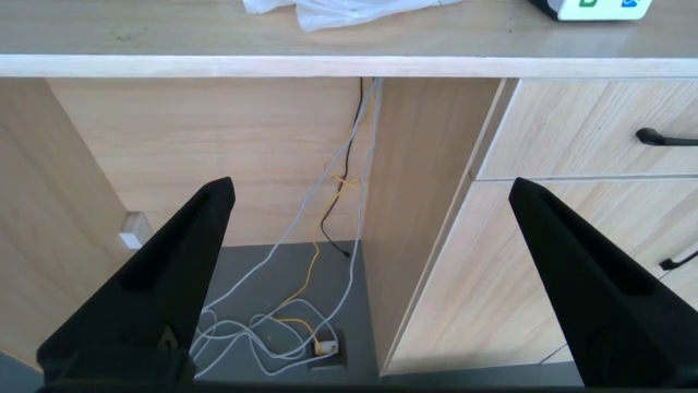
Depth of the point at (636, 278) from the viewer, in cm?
That's 8.8cm.
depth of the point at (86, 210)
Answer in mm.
I'd say 949mm.
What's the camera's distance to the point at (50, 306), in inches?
32.8in from the camera.
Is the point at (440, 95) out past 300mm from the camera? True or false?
true
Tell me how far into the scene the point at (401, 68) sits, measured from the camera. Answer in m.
Somewhere near 0.306m.
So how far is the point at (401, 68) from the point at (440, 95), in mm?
Around 223mm.
